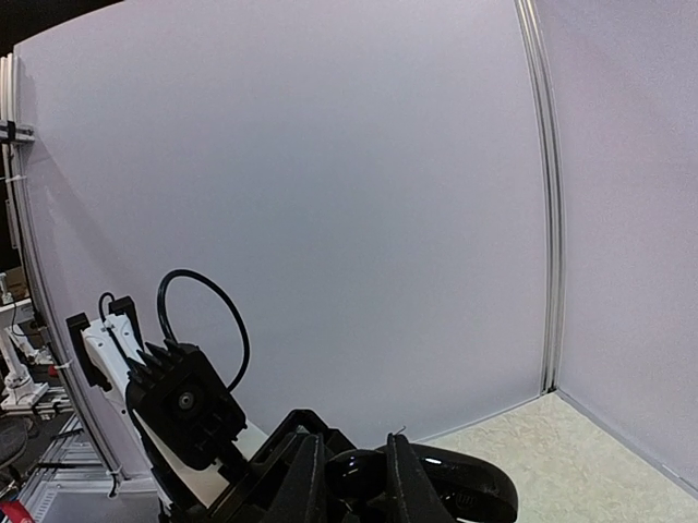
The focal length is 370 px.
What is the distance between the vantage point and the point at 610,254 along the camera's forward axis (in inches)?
22.57

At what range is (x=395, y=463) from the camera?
0.076 m

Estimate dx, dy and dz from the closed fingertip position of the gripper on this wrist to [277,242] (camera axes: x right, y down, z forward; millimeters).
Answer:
(-121, -82, 513)

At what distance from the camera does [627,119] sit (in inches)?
18.36

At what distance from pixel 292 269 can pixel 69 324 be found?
1.196ft

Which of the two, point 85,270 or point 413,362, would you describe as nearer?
point 85,270

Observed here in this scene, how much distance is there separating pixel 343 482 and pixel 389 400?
66.4 centimetres

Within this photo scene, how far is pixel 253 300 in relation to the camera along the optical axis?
0.615 m

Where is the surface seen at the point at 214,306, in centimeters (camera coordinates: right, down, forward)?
(-23.1, 7.9, 60.1)

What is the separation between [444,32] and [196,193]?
53.1cm

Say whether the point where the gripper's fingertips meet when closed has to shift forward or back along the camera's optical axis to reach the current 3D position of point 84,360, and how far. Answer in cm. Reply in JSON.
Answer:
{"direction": "forward", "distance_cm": 27.7}

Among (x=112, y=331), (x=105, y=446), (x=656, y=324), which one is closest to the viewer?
(x=112, y=331)

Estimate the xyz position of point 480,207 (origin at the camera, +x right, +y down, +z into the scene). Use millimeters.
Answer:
(245, -99, 671)

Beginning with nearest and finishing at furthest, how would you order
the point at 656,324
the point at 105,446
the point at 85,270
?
the point at 656,324, the point at 85,270, the point at 105,446

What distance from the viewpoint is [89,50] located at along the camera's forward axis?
0.468 m

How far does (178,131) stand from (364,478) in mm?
596

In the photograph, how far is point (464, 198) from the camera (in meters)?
0.660

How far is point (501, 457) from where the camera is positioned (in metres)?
0.594

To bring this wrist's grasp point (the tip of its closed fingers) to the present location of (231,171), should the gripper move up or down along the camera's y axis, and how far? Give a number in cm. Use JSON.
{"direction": "up", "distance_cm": 19.6}

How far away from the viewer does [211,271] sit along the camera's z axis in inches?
23.30

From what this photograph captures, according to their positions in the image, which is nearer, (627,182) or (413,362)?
(627,182)

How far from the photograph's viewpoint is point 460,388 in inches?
29.08

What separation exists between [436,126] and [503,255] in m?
0.284

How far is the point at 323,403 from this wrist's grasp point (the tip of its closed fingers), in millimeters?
628

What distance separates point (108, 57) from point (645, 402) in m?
1.138

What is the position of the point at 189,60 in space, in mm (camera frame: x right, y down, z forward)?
(-267, -331, 516)

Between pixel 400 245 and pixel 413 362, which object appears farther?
pixel 413 362
